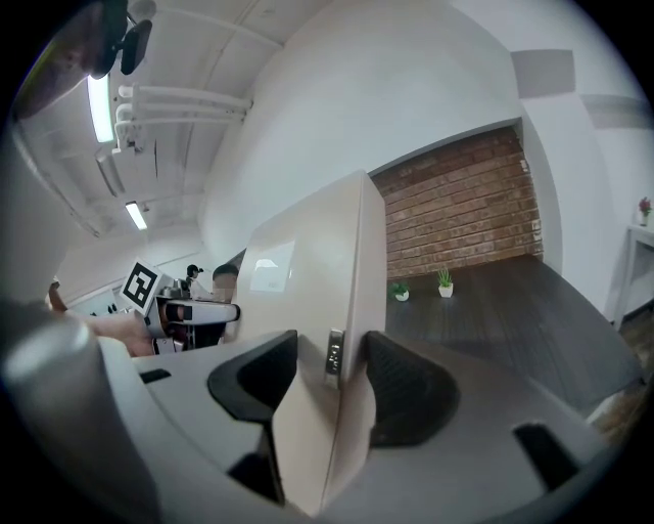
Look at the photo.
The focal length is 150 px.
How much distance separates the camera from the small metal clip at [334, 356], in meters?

approximately 0.089 m

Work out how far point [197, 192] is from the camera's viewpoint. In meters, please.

approximately 2.494 m

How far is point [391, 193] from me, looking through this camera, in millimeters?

approximately 854 mm

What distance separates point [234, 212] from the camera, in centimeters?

approximately 178.9 cm

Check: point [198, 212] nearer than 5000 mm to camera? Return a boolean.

true

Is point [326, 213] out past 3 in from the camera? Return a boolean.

true

